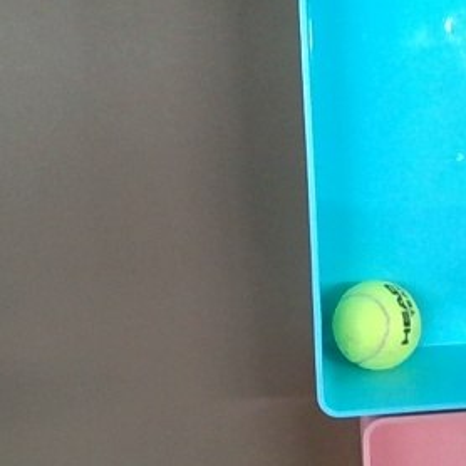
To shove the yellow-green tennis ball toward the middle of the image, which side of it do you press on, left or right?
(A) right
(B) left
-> (A)
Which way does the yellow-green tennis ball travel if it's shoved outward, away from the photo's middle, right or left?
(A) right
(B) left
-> (A)
